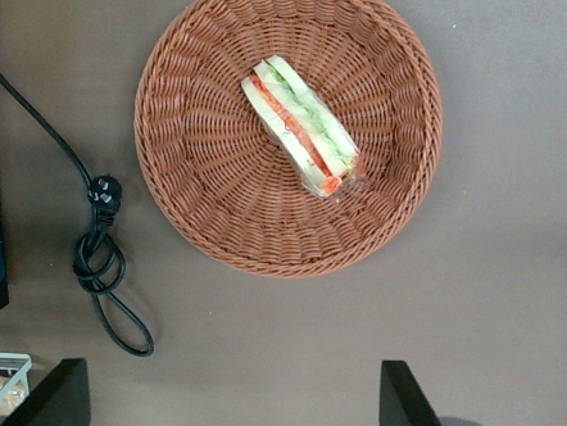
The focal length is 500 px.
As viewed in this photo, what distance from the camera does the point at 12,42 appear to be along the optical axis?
51.6cm

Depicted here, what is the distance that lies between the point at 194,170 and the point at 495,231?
0.33 metres

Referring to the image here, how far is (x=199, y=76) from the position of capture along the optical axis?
50.4cm

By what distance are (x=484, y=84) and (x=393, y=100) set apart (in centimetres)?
9.5

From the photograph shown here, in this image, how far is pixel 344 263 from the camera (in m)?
0.51

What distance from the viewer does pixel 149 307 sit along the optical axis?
598 millimetres

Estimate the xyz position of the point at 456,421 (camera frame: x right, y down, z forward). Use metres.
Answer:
(0.213, 0.258, 0.618)

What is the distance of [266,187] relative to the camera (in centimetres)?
53.2

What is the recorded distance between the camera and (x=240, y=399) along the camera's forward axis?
24.74 inches

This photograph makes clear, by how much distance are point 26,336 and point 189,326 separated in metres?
0.21

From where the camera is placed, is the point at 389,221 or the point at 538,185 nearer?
the point at 389,221

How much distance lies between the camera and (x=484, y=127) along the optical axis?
0.51 m

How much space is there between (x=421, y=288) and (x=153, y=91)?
359 mm

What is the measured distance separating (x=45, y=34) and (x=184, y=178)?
0.21 m

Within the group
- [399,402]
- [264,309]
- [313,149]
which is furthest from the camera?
[264,309]

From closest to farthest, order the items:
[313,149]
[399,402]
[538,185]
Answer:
[399,402] → [313,149] → [538,185]

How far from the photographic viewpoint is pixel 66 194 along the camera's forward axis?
561mm

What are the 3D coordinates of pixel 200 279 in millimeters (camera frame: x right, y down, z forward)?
(-97, 77, 583)

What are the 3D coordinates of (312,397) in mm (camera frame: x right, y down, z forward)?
(36, 229, 621)

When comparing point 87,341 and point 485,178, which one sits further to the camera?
point 87,341

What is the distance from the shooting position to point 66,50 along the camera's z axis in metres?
0.52

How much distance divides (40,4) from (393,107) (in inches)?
14.79

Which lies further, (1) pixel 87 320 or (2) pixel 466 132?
(1) pixel 87 320
